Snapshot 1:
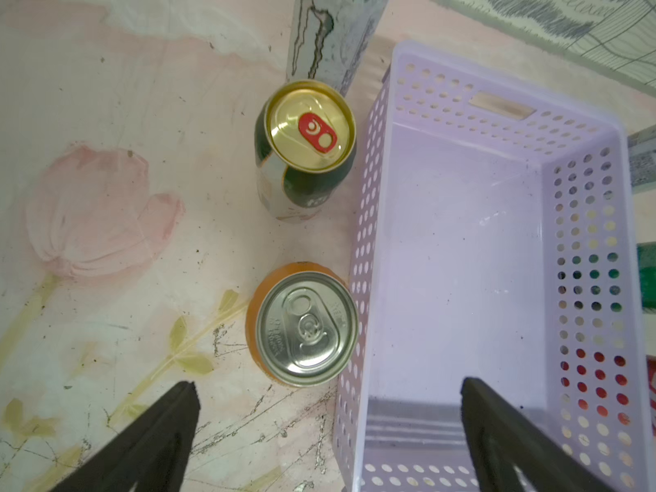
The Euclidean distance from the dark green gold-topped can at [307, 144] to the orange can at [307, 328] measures 10 centimeters.
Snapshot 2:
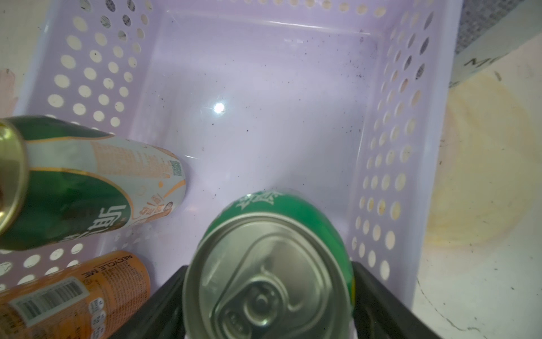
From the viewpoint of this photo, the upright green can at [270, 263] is 6 centimeters away.
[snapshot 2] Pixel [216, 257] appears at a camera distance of 7 centimeters.
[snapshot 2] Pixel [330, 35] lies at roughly 19 centimeters from the camera.
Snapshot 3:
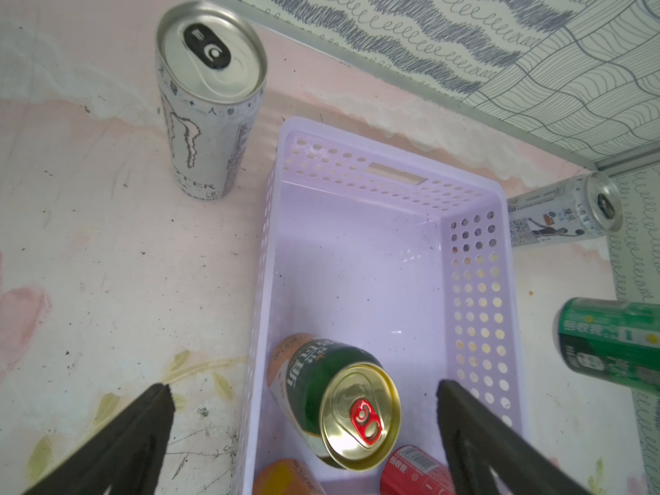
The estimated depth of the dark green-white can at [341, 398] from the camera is 16 centimeters.
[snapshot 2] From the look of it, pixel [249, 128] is 19 centimeters from the camera.
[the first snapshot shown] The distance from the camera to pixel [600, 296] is 27 centimeters.
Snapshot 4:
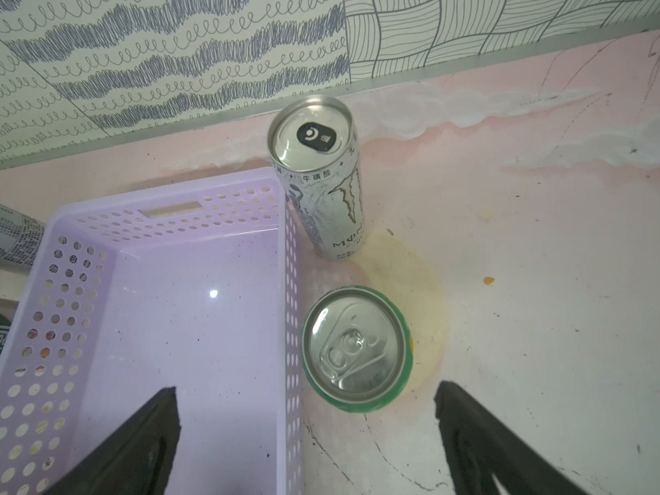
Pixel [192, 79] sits 37 centimeters from the camera.
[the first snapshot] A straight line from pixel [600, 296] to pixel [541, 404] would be 12 centimeters long.
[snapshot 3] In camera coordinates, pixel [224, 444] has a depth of 23 centimeters.
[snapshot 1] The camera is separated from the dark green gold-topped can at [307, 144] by 16 centimeters.
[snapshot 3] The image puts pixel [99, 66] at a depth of 23 centimeters.
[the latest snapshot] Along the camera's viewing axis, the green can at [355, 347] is 15 centimeters out.
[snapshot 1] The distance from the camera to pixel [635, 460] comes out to 23 centimeters.
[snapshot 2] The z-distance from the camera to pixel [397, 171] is 11 centimeters.
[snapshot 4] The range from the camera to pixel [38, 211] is 38 centimeters.
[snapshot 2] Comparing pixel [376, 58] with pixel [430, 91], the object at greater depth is pixel [376, 58].
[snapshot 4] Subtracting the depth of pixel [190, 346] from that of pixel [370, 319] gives -12 centimeters.
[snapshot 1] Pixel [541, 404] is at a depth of 30 centimeters.
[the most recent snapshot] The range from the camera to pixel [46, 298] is 25 centimeters.
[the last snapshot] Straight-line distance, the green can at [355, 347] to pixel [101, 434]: 29 centimeters.
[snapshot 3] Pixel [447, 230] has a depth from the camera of 37 centimeters.
